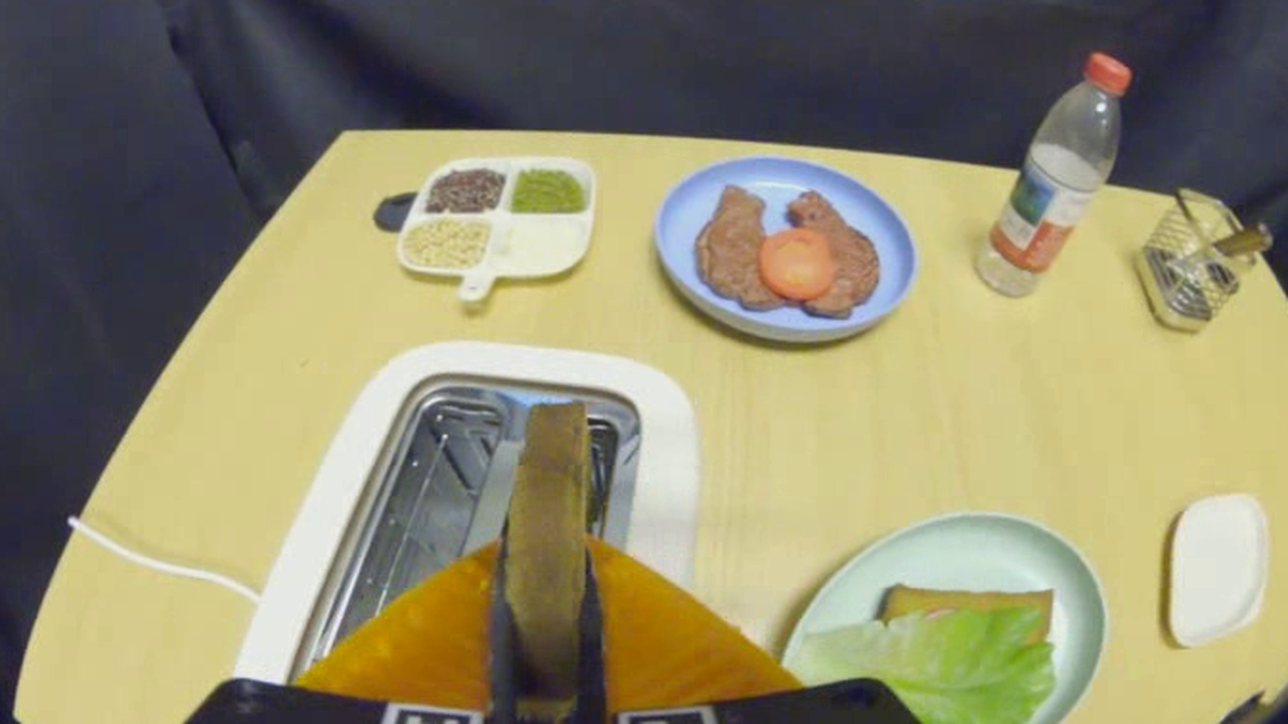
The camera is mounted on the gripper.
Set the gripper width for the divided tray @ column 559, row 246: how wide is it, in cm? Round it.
Roughly 16 cm

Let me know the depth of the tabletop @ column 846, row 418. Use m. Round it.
Roughly 0.35 m

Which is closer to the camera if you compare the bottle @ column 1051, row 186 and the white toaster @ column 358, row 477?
The white toaster

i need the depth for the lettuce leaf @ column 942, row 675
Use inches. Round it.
Roughly 8 in

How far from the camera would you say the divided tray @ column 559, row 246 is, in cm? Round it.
Roughly 47 cm

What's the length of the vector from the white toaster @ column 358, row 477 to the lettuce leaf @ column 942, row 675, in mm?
Roughly 296 mm

